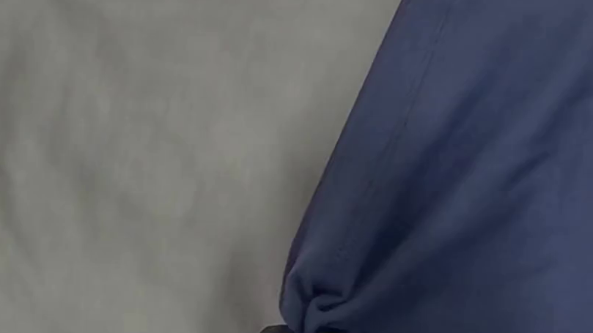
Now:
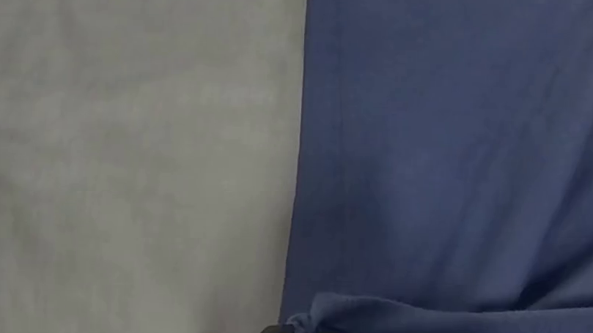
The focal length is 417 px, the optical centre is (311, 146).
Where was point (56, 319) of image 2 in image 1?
[129, 124]
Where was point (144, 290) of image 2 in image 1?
[226, 106]
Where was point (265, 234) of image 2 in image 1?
[350, 76]
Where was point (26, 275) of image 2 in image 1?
[104, 85]
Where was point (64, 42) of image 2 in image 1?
out of view
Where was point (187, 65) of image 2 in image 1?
out of view
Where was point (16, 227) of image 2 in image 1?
[101, 45]
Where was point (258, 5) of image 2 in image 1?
out of view
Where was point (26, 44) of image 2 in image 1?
out of view
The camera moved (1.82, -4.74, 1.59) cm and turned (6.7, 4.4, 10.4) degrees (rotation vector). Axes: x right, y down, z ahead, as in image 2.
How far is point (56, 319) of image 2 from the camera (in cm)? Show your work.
Match in image 1: (129, 124)
Lens distortion: too large to triangulate
Depth ≈ 14.4 cm
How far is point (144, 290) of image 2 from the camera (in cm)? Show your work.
Match in image 1: (226, 106)
Lens distortion: too large to triangulate
Depth ≈ 15.4 cm
